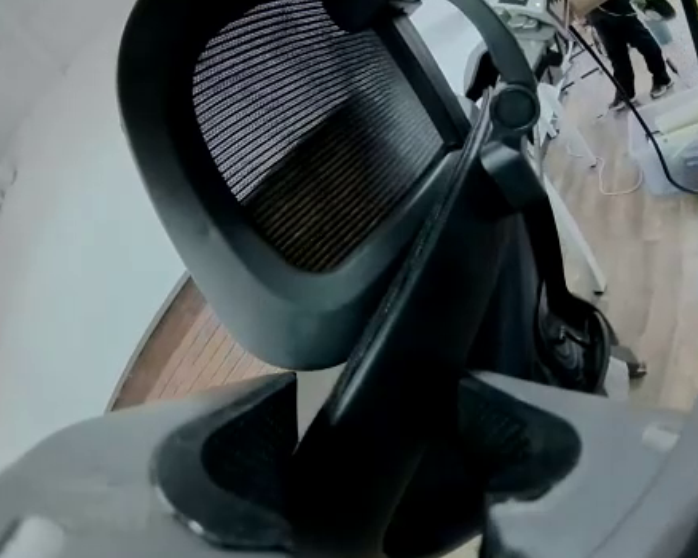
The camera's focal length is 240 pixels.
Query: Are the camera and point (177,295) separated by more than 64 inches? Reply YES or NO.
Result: NO
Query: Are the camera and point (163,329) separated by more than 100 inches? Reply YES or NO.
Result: NO
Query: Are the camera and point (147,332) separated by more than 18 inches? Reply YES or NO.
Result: YES
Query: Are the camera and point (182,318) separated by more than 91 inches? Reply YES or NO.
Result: NO
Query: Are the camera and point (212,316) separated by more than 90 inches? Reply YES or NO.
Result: NO
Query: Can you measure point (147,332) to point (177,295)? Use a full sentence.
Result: In the real scene, point (147,332) and point (177,295) are separated by 9.1 inches, point to point.
